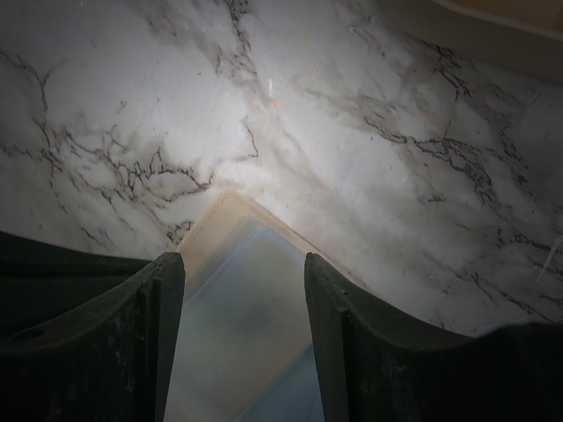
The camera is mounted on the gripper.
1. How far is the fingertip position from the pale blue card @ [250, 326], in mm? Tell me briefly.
Estimated at 48 mm.
